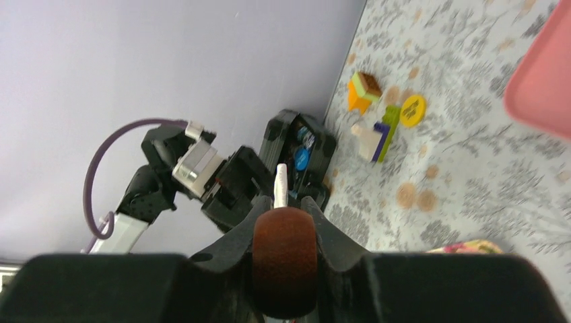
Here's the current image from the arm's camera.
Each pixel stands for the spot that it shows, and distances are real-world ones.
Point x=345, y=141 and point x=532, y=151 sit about 0.378 m from each other.
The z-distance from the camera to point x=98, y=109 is 0.729 m.
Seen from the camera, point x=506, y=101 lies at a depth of 0.294 m.
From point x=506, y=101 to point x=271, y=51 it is 0.587 m.
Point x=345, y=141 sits 0.633 m from the camera.
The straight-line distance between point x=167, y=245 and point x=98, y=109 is 0.455 m.
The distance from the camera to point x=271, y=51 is 0.762 m.
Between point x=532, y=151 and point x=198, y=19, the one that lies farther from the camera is point x=198, y=19.
